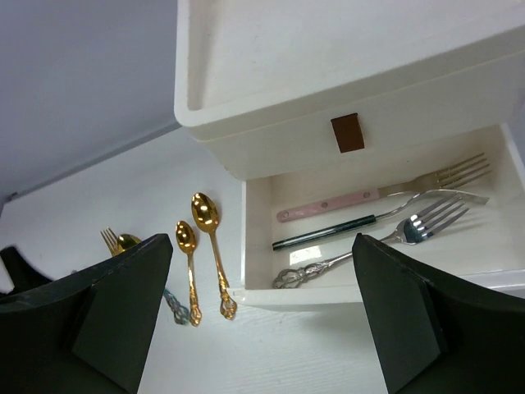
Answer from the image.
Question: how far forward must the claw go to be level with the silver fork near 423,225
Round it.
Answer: roughly 4 inches

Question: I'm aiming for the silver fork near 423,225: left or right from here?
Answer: right

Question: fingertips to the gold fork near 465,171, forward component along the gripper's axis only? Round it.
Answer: roughly 6 inches

